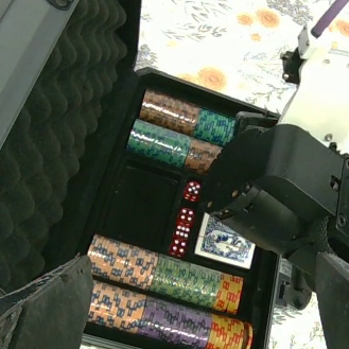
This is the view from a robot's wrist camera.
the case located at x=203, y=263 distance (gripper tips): 30.6 cm
